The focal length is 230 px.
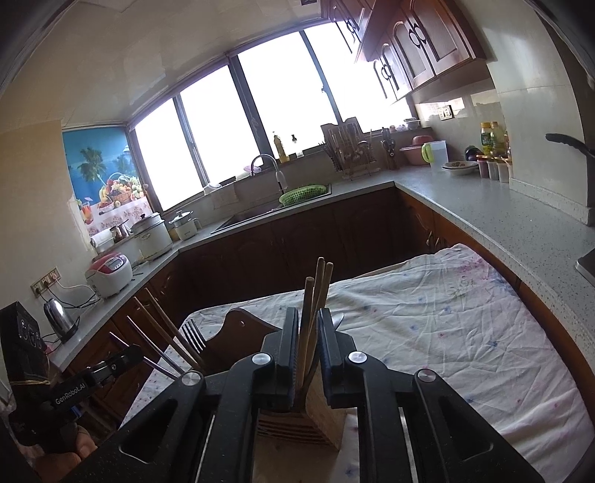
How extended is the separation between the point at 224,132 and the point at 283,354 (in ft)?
6.929

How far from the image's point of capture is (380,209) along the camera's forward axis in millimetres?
1158

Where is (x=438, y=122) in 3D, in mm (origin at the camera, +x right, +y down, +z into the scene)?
(959, -934, 1204)

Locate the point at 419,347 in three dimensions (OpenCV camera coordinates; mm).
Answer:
(173, 137, 286)

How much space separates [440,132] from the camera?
1.233m

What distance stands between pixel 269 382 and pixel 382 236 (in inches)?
49.13

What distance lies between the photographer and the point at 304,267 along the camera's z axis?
4.458 feet

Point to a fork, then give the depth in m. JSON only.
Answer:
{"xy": [195, 338], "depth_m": 0.241}

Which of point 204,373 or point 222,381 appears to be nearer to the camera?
point 222,381

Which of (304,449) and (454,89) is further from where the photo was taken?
(454,89)

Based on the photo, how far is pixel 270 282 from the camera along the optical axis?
1433 millimetres

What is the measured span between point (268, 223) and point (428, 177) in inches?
34.75

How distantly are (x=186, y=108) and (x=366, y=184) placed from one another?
6.004 feet

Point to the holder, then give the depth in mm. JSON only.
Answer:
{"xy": [320, 409], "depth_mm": 167}

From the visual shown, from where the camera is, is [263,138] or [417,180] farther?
[263,138]

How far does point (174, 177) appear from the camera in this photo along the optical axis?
6.362 ft

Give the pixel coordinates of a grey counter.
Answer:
(502,211)

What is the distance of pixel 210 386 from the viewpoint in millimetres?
64

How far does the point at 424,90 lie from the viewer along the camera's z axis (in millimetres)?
906

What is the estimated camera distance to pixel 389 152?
1.332m
